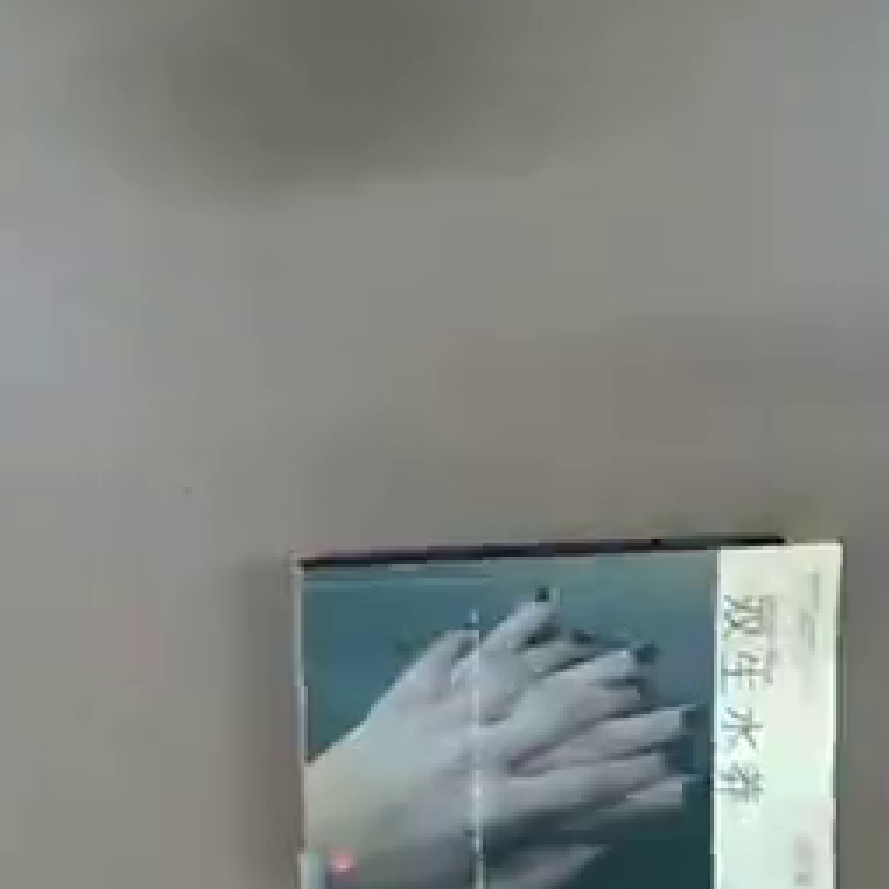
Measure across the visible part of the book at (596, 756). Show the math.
Real size: about 21.0 cm
Edge pixels: (303, 768), (835, 748)
Size in the image = sqrt((835 - 303)^2 + (768 - 748)^2) = 532 px
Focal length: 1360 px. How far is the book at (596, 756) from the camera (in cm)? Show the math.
Depth = focal length * real size / size in the image = 1360 * 21.0 / 532 = 53.7 cm
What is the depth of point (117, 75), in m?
0.49
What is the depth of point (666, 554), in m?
0.52
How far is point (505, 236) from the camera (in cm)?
51.0
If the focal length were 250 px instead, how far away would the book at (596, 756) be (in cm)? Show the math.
Depth = focal length * real size / size in the image = 250 * 21.0 / 532 = 9.9 cm
